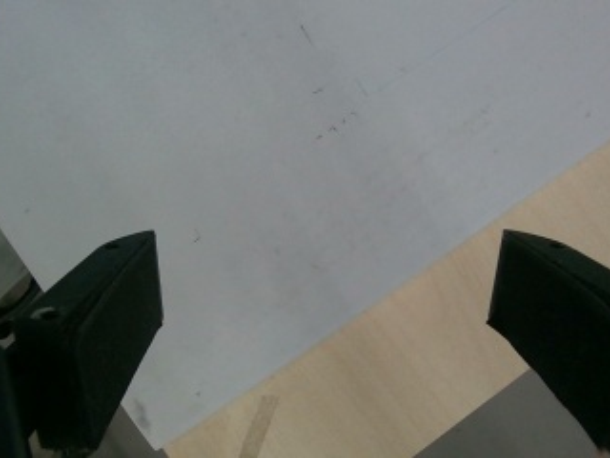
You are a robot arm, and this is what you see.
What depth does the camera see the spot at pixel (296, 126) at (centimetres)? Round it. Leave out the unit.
28
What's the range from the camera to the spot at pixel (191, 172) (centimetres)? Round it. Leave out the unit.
27
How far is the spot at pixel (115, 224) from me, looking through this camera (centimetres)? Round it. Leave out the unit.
26
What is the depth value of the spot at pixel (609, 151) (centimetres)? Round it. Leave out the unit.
33
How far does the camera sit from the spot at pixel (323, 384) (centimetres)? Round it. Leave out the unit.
30
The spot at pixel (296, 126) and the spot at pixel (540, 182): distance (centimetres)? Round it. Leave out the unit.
18
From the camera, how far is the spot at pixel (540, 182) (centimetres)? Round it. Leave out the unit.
31
